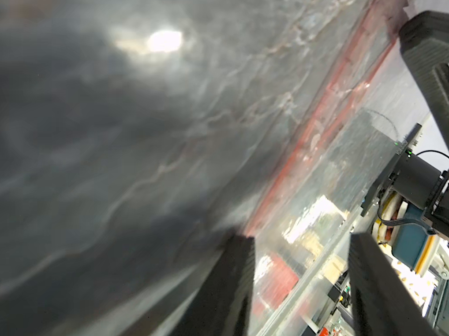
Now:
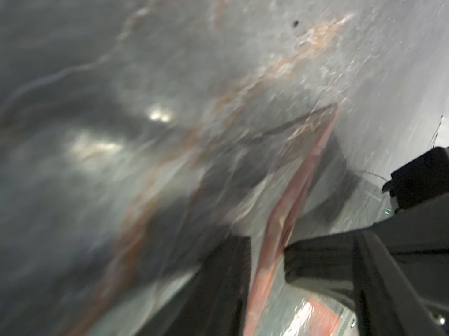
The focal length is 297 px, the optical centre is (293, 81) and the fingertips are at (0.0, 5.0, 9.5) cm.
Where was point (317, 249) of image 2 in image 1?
[448, 21]
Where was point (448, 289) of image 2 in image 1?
out of view
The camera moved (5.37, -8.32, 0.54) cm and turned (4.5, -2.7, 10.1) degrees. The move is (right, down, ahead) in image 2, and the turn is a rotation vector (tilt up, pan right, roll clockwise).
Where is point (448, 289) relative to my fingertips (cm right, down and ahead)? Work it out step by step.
In image 1: out of view, so can't triangulate
Depth by eye ≈ 11.1 cm
Right of the camera ≈ 5.8 cm
Down from the camera ≈ 7.3 cm
Offset = (right, down, depth) − fingertips = (5.8, 7.3, 11.1) − (0.0, 5.0, 9.5) = (5.8, 2.3, 1.6) cm
Would the fingertips close on that exact spot? no
